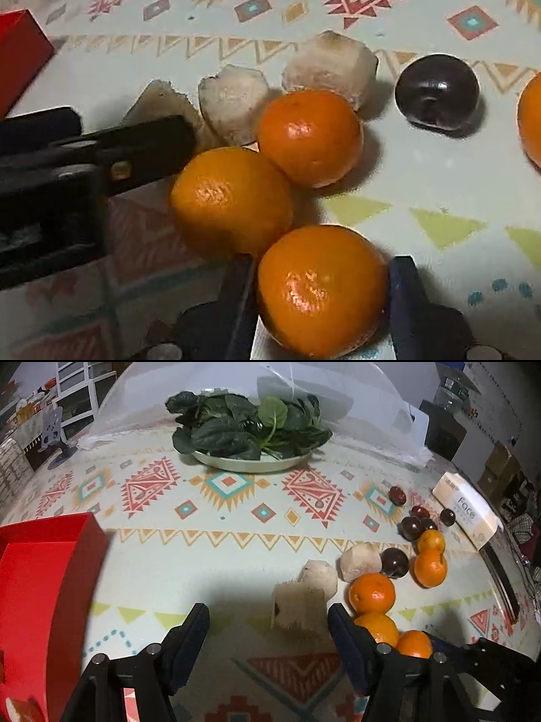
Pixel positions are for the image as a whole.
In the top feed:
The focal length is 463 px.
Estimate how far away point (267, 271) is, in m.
0.11
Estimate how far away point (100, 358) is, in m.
0.13
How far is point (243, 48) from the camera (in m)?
0.21
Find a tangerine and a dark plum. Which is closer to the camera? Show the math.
Tangerine: pixel (323, 292), depth ~ 10.3 cm
Dark plum: pixel (437, 93), depth ~ 14.5 cm
Depths: 10.3 < 14.5
Closer to the camera: tangerine
